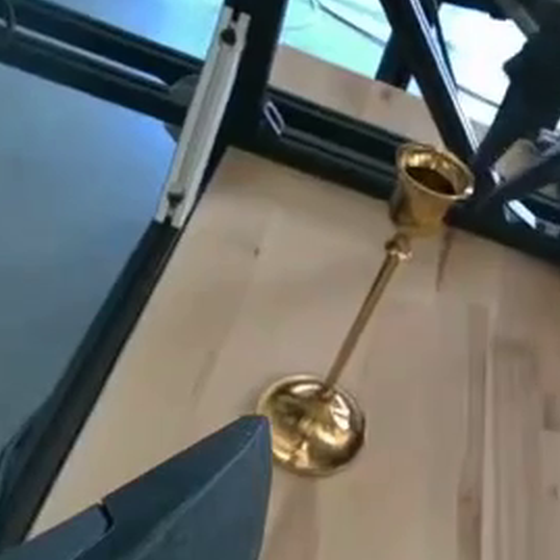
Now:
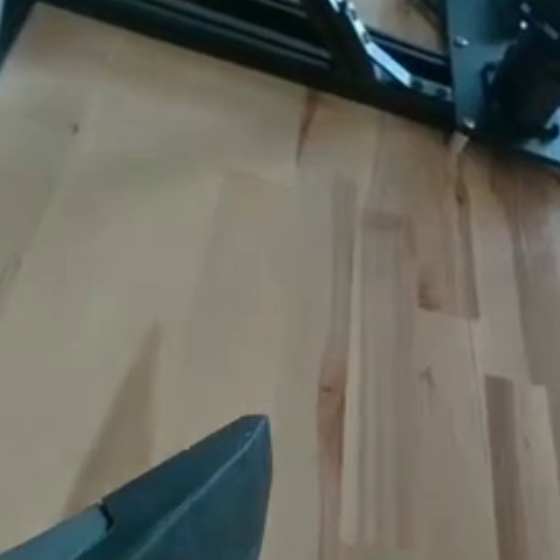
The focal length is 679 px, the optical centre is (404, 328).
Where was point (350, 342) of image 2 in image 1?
[485, 457]
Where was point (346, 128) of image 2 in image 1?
[478, 261]
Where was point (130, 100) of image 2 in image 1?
[300, 230]
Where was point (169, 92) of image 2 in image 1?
[331, 224]
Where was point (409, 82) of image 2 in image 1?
[534, 223]
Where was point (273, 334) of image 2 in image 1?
[419, 444]
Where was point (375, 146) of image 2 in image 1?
[503, 279]
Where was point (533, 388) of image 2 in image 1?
out of view
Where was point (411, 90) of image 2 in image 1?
[535, 231]
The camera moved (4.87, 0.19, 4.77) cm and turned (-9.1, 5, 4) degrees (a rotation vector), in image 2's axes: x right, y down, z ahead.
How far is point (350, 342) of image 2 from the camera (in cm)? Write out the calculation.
Same point in image 1: (485, 457)
Lens distortion: small
Corrected for the turn = (485, 457) rotated by (9.1, -5, -4) degrees = (429, 343)
Parallax in x = 429 - 350 = 79 px
Pixels from centre = 429 - 404 = 25 px
Depth = (focal length * move right - pixels from centre * move ahead) / parallax = (679 * 4.87 - 25 * 4.77) / 79 = (3306.73 - 119.25) / 79 = 3187.48 / 79 = 40.3 cm
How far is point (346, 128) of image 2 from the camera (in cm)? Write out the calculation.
Same point in image 1: (478, 261)
Lens distortion: small
Corrected for the turn = (478, 261) rotated by (9.1, -5, -4) degrees = (411, 147)
Parallax in x = 411 - 346 = 65 px
Pixels from centre = 411 - 404 = 7 px
Depth = (focal length * move right - pixels from centre * move ahead) / parallax = (679 * 4.87 - 7 * 4.77) / 65 = (3306.73 - 33.39) / 65 = 3273.34 / 65 = 50.4 cm
